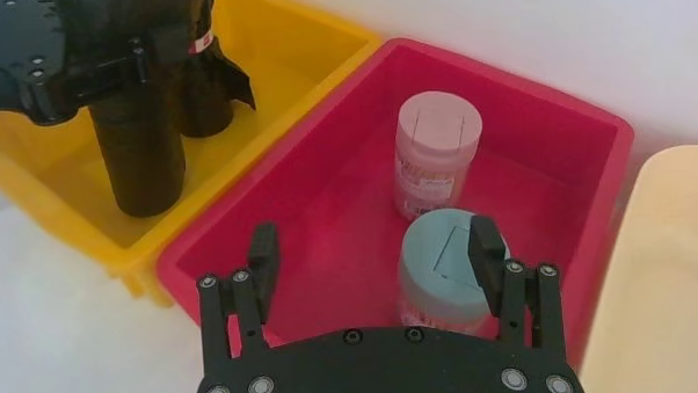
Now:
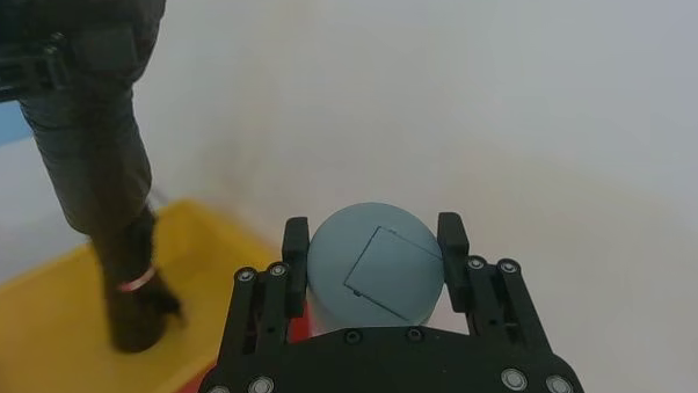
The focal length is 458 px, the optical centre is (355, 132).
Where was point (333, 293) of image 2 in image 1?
moved
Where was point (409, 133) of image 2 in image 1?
out of view
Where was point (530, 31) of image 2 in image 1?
out of view
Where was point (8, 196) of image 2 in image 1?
hidden
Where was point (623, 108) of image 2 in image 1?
out of view
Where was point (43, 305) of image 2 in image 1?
hidden
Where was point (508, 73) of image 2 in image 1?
out of view
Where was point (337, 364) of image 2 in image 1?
on the gripper
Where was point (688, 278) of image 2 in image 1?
out of view
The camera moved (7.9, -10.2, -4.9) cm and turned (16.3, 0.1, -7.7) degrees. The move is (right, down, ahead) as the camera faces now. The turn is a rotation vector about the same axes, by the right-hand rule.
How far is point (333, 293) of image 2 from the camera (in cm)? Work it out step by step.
In image 1: it moved, so can't triangulate
Depth ≈ 14.9 cm
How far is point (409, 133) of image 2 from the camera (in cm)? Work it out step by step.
In image 1: out of view, so can't triangulate
Depth ≈ 29.7 cm
